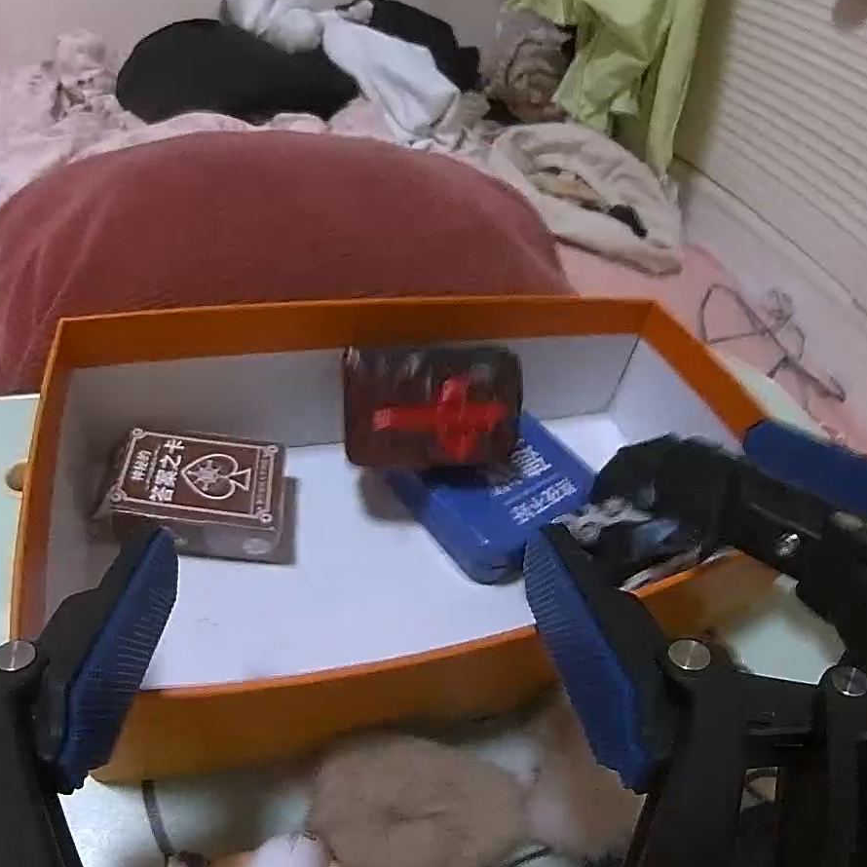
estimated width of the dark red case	0.04 metres
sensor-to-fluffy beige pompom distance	0.11 metres
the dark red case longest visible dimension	0.06 metres
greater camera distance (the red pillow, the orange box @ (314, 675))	the red pillow
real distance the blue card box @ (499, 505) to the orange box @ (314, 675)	0.12 metres
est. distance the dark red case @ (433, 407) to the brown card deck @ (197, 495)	0.08 metres
